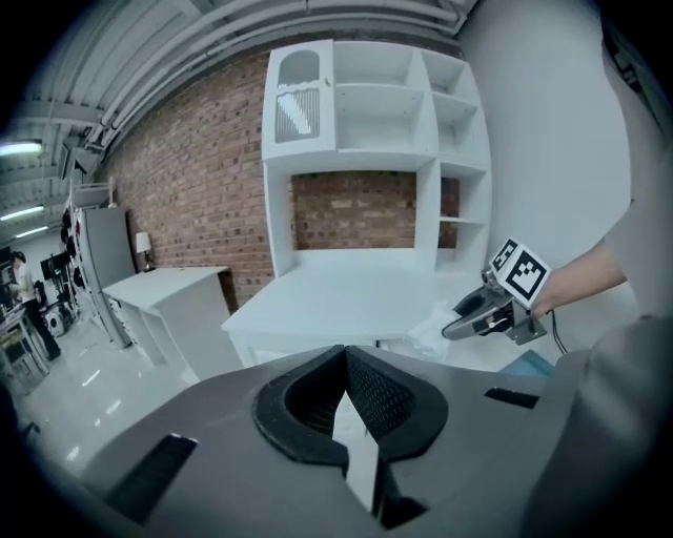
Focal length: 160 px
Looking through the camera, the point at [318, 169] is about 728mm away.
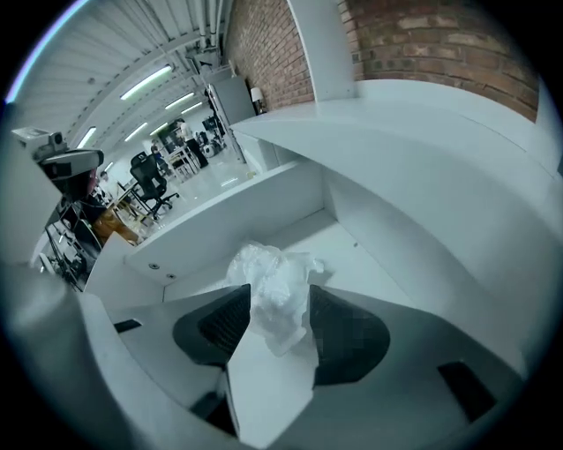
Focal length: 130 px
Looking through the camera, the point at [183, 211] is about 1720mm away.
